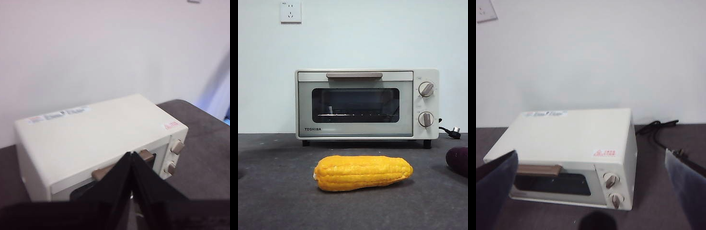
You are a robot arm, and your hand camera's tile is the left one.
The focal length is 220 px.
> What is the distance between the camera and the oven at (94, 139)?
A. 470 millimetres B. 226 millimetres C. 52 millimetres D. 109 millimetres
A.
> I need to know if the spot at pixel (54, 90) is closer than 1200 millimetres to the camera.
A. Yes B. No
A.
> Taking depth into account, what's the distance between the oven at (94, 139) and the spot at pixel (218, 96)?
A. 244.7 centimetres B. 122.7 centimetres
B.
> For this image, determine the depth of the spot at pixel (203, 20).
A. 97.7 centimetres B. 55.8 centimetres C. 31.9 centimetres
A.
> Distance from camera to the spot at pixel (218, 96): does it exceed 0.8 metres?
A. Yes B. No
A.
